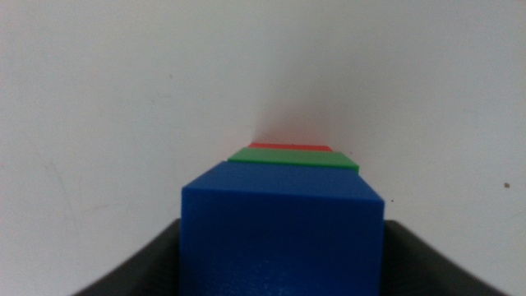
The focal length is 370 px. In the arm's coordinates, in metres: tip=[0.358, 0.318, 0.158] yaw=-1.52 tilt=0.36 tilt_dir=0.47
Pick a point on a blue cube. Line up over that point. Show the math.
Blue cube: at (283, 239)
Where the gripper would land: (283, 246)
Error right in the picture ~ 0.002 m
Error up in the picture ~ 0.008 m
Picture right, in the arm's axes = (cos(yaw), sin(yaw)) = (cos(-1.52), sin(-1.52)) = (0.051, -0.999)
Picture up, in the arm's axes = (-sin(yaw), cos(yaw)) = (0.999, 0.051)
Move = error right * picture right + error up * picture up = 0.002 * (0.051, -0.999) + 0.008 * (0.999, 0.051) = (0.008, -0.002) m
New position = tip + move = (0.358, 0.318) + (0.008, -0.002) = (0.366, 0.316) m
Length of the move = sqrt(0.008**2 + (-0.002)**2) = 0.008 m
Lined up before moving (within 0.02 m)? 0.008 < 0.02, so yes
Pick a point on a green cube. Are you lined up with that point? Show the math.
Green cube: at (293, 159)
Where the gripper would land: (283, 246)
Error right in the picture ~ 0.000 m
Error up in the picture ~ 0.024 m
Picture right, in the arm's axes = (cos(yaw), sin(yaw)) = (cos(-1.52), sin(-1.52)) = (0.051, -0.999)
Picture up, in the arm's axes = (-sin(yaw), cos(yaw)) = (0.999, 0.051)
Move = error right * picture right + error up * picture up = 0.000 * (0.051, -0.999) + 0.024 * (0.999, 0.051) = (0.024, 0.001) m
New position = tip + move = (0.358, 0.318) + (0.024, 0.001) = (0.382, 0.319) m
Length of the move = sqrt(0.024**2 + 0.001**2) = 0.024 m
Lined up (within 0.02 m)? 0.024 >= 0.02, so no
